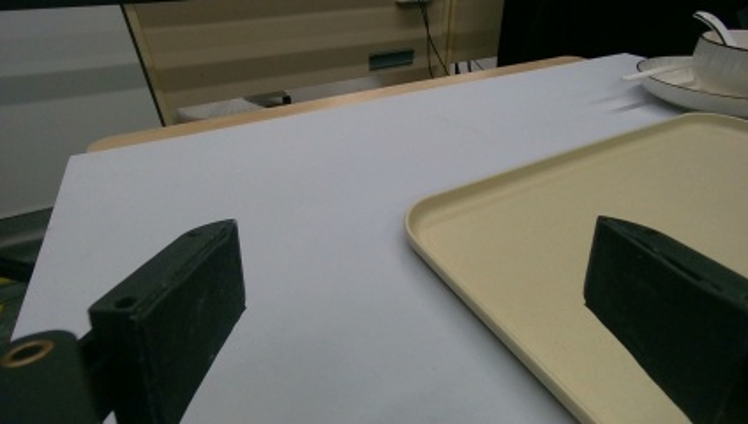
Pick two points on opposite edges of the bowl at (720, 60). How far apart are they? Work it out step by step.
True size ≈ 5.1 cm
Edges: (720, 39), (720, 92)
Size in pixels = 92 − 39 = 53 px
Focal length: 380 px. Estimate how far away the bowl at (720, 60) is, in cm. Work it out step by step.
Depth = focal length × true size ÷ size in pixels = 380 × 5.1 ÷ 53 = 36.6 cm
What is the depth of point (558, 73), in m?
0.558
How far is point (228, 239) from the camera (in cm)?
8.7
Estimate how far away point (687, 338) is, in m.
0.070
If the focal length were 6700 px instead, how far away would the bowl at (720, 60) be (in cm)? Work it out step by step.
Depth = focal length × true size ÷ size in pixels = 6700 × 5.1 ÷ 53 = 644.7 cm
